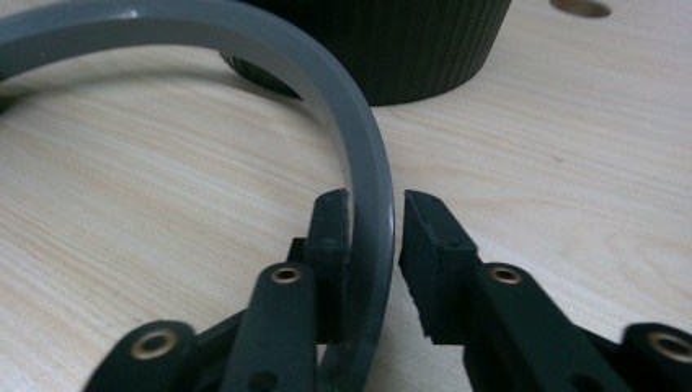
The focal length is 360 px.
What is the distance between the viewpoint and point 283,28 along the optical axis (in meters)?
0.162

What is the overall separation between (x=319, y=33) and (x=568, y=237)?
14.4 centimetres

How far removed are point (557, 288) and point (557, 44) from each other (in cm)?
20.7

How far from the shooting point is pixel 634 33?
0.898 feet

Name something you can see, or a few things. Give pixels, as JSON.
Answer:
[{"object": "ring", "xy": [327, 74]}]

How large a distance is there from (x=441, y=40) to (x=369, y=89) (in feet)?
0.142

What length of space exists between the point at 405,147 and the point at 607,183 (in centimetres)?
9.7

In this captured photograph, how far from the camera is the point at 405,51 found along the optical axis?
0.177 m

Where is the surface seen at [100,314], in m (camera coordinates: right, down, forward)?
(-0.083, 0.040, 0.119)

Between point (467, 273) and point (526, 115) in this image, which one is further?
point (526, 115)

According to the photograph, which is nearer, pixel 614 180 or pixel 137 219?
pixel 137 219

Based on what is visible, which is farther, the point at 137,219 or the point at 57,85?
the point at 57,85

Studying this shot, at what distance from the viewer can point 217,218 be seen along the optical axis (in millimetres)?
146

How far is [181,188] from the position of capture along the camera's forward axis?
15.6cm

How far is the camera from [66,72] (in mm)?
212

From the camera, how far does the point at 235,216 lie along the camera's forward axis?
147 millimetres

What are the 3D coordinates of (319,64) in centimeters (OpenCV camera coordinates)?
(-1.1, -5.4, 14.5)

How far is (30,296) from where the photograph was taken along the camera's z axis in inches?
4.81
